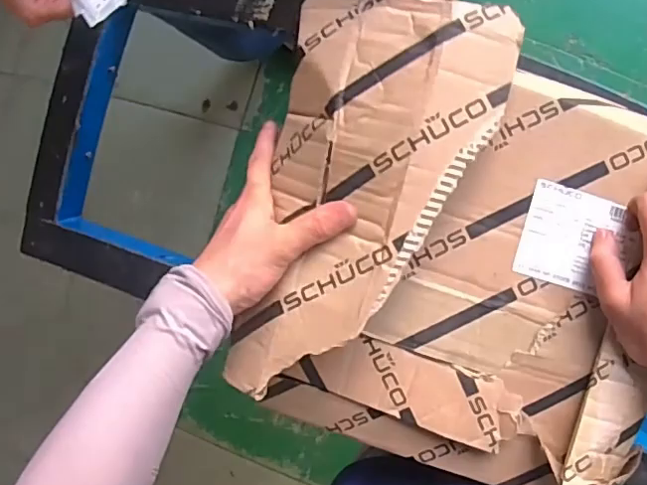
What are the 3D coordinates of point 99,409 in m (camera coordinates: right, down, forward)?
(-0.148, 0.103, 0.368)

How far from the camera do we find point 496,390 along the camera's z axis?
456 mm

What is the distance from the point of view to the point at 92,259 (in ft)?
2.100

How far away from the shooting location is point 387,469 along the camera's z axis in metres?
0.562

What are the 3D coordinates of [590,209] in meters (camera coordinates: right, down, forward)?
(0.201, -0.031, 0.434)

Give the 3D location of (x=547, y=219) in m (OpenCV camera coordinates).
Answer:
(0.169, -0.021, 0.444)

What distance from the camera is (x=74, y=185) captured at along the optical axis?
26.20 inches

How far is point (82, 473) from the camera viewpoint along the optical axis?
33.9 cm

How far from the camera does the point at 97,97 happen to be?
64.3 cm

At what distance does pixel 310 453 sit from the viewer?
59.45 inches

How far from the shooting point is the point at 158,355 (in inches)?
15.53

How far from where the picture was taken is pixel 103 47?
61.9cm
